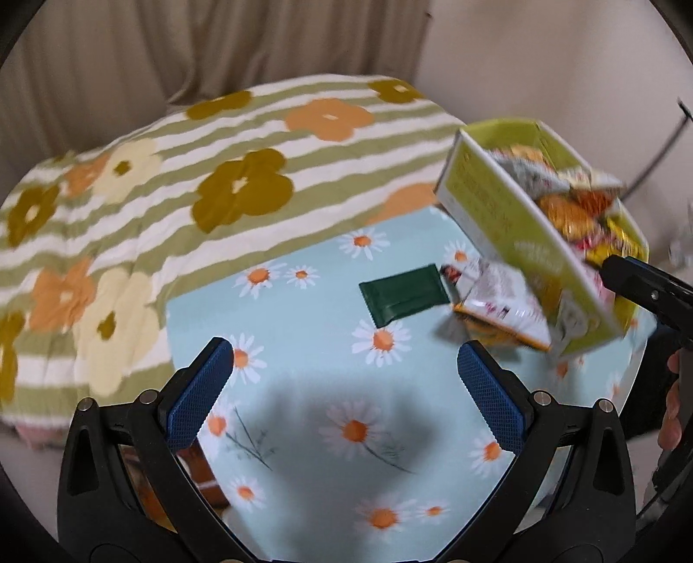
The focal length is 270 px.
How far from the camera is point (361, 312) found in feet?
0.87

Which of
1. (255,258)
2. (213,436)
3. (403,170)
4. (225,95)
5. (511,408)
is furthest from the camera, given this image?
(225,95)

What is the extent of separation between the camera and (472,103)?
85.2 centimetres

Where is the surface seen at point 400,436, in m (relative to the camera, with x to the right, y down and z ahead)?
(0.048, 0.156, 0.204)

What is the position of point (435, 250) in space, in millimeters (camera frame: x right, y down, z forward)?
(107, -19, 314)

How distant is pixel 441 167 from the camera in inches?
25.61

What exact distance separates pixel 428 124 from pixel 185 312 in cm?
87.4

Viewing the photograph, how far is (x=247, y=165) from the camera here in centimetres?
61.0

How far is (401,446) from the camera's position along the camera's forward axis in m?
0.20

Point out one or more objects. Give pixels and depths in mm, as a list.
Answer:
- daisy cloth (303, 390): 221 mm
- dark green pack (401, 298): 274 mm

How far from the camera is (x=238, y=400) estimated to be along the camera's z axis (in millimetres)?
208

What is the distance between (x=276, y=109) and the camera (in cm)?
76.2

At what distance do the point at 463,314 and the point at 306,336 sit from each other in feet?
0.48

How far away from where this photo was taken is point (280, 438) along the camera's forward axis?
19.5 centimetres

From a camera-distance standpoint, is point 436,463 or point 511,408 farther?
point 436,463

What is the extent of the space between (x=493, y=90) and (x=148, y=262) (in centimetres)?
120.7

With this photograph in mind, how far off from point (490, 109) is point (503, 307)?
0.97 meters
